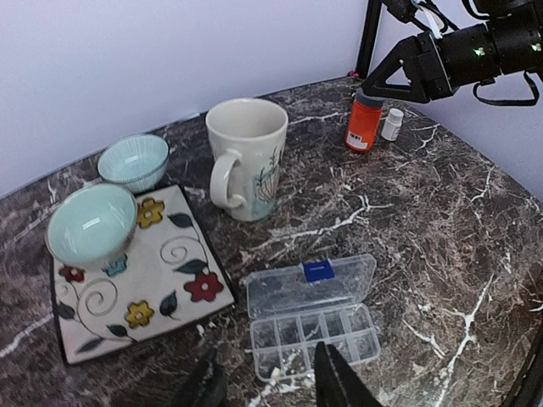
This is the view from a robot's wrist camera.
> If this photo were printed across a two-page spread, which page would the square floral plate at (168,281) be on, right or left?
left
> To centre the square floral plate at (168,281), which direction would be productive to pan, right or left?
left
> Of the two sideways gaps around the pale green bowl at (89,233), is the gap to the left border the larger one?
no
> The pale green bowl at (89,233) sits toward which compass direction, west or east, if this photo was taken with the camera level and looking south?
east
